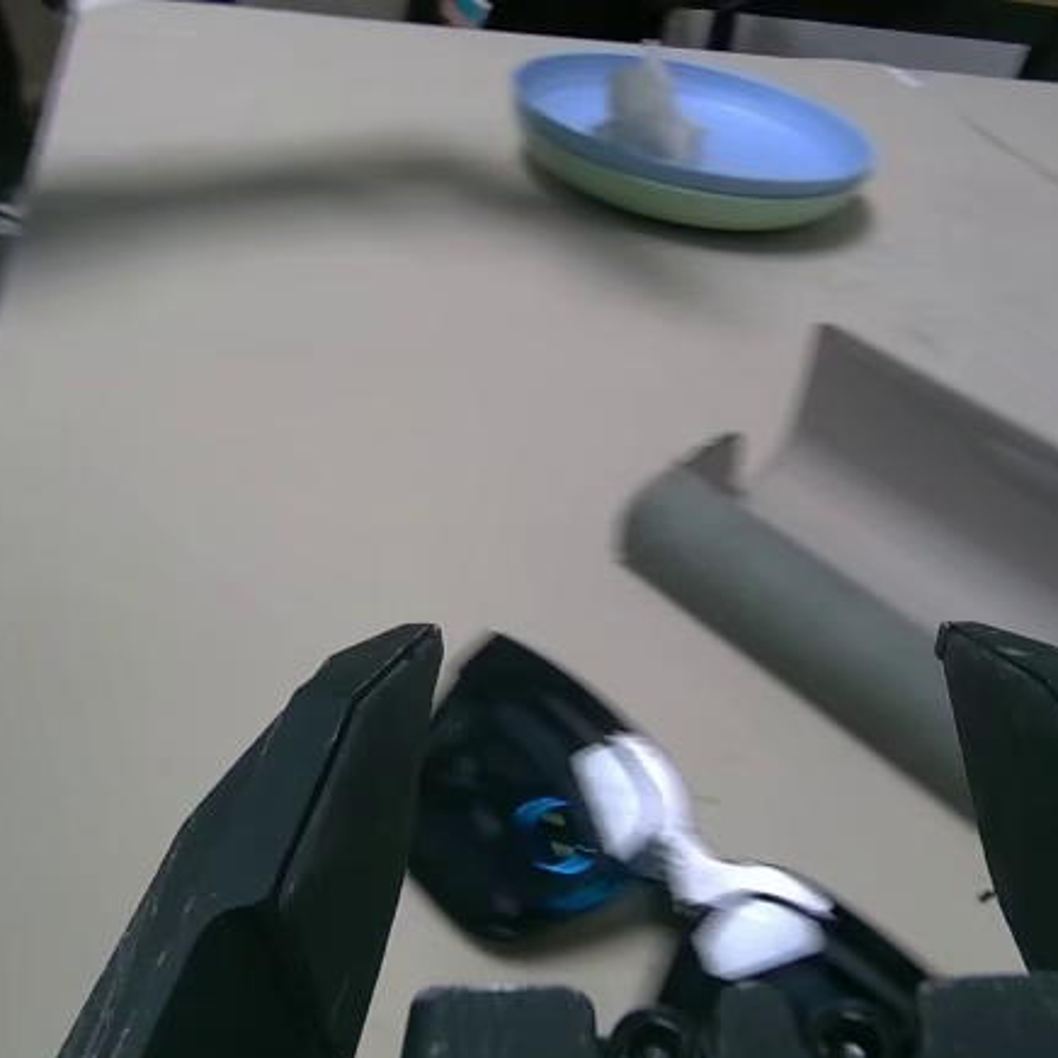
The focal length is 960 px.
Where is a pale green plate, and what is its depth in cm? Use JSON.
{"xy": [697, 207], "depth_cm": 43.8}
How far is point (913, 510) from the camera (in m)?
0.30
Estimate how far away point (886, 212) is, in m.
0.52
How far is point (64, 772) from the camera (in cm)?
19.2
